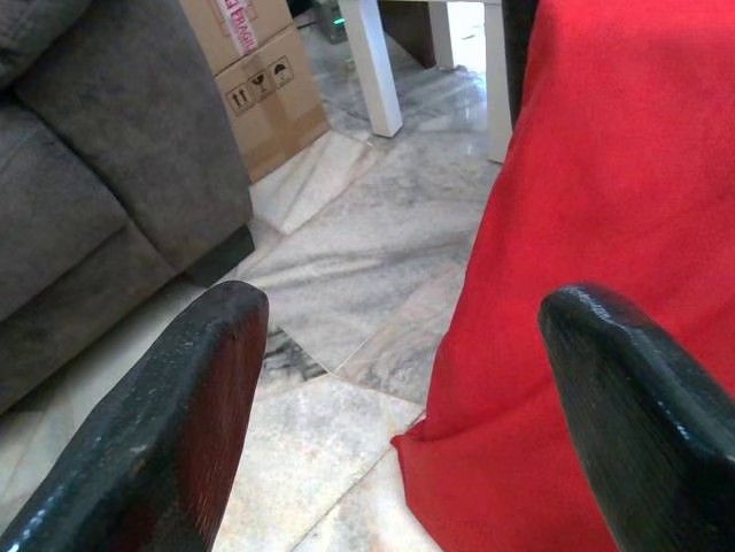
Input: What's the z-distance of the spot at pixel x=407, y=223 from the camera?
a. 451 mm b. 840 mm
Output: b. 840 mm
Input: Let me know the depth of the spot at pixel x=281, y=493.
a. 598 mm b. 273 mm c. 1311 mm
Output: a. 598 mm
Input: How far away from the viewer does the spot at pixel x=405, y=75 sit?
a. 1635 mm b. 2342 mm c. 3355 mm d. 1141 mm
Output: d. 1141 mm
